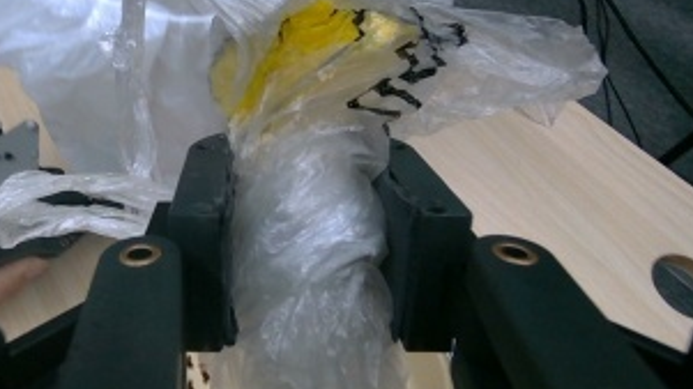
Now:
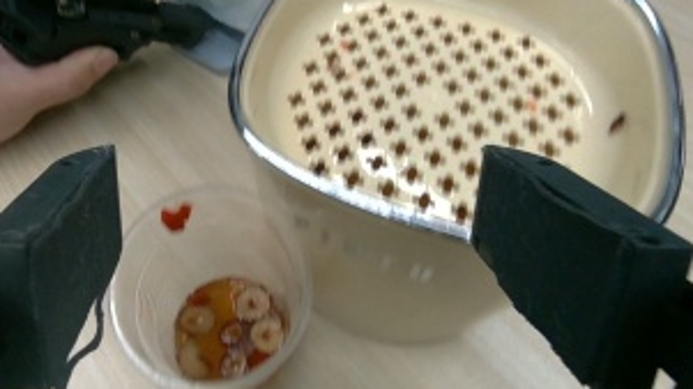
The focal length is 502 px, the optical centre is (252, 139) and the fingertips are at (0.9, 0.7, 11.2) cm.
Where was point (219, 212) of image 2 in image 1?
out of view
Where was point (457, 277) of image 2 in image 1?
out of view
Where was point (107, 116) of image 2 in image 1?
[46, 290]
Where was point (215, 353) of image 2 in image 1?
out of view
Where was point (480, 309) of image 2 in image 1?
out of view
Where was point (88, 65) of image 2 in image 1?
[20, 274]
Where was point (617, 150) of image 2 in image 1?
out of view
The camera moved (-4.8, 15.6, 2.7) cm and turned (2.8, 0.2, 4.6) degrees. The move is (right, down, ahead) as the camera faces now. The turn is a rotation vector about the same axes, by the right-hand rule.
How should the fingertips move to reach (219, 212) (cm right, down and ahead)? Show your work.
In image 1: out of view, so can't triangulate
Estimated depth ≈ 19.8 cm
Right of the camera = (x − centre x) × depth / focal length = (219 − 252) × 19.8 / 502 = -1.3 cm
Down from the camera = (y − centre y) × depth / focal length = (212 − 139) × 19.8 / 502 = 2.9 cm
Offset = (right, down, depth) − fingertips = (-1.3, 2.9, 19.8) − (0.9, 0.7, 11.2) = (-2.2, 2.2, 8.6) cm
Would closing now pinch that exact spot? no
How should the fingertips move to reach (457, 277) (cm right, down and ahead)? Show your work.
In image 1: out of view, so can't triangulate
Estimated depth ≈ 16.5 cm
Right of the camera = (x − centre x) × depth / focal length = (457 − 252) × 16.5 / 502 = 6.7 cm
Down from the camera = (y − centre y) × depth / focal length = (277 − 139) × 16.5 / 502 = 4.5 cm
Offset = (right, down, depth) − fingertips = (6.7, 4.5, 16.5) − (0.9, 0.7, 11.2) = (5.8, 3.8, 5.3) cm
Would closing now pinch that exact spot? no
